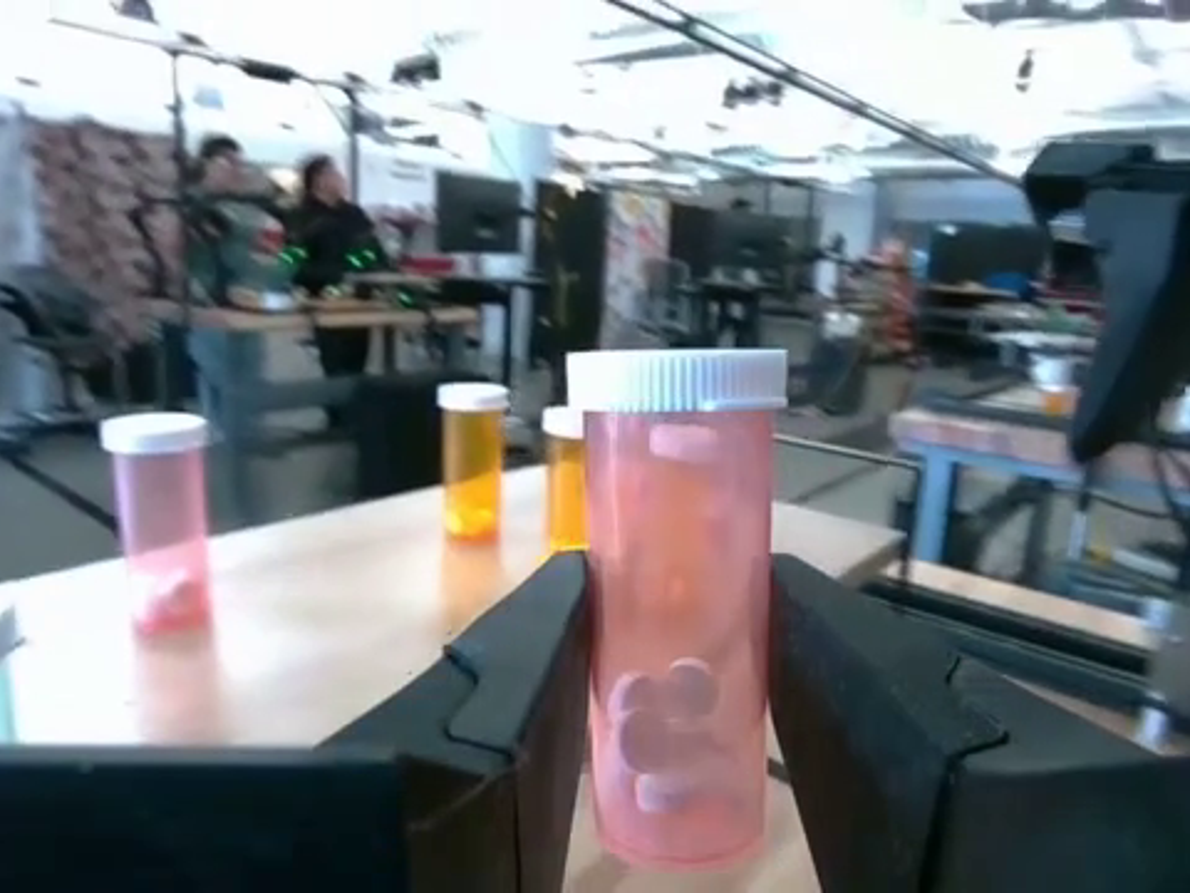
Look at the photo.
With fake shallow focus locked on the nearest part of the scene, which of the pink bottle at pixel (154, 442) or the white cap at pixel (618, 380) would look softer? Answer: the pink bottle
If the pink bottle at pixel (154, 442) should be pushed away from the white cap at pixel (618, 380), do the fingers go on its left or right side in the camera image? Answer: right
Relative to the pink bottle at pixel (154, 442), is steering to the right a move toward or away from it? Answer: away from
